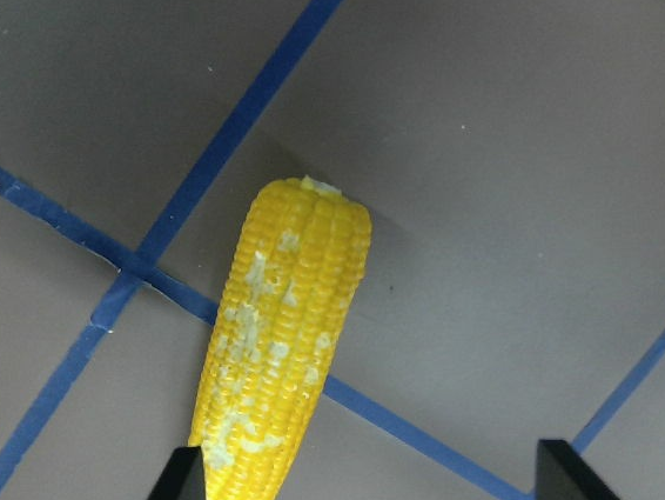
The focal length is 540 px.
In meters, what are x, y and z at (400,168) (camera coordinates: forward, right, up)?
(0.241, 0.030, 0.036)

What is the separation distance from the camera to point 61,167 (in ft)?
0.727

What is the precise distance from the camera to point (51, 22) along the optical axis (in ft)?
0.687

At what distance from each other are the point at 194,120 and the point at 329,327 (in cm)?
10.1

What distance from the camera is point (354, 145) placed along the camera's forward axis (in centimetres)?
23.6

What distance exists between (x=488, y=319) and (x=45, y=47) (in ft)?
0.735

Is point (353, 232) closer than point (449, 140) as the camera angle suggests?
Yes

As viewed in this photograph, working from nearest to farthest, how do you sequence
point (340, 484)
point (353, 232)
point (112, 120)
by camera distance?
1. point (353, 232)
2. point (112, 120)
3. point (340, 484)

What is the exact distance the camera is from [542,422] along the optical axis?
0.920 feet

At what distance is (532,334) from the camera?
0.269 metres

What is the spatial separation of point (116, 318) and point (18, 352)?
45 mm

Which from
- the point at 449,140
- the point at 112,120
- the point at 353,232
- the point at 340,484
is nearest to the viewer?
the point at 353,232

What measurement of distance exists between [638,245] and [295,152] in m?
0.172

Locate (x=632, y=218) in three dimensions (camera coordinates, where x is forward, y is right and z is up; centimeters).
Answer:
(26.2, 14.3, 1.5)

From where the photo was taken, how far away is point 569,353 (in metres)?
0.274

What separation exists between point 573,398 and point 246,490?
172 millimetres

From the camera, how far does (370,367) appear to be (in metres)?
0.261

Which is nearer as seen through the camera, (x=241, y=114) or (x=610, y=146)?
(x=241, y=114)

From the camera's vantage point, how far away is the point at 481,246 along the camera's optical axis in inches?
10.03

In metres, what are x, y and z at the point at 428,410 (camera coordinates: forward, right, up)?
(0.270, 0.047, -0.079)

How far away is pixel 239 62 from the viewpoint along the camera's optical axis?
0.728ft
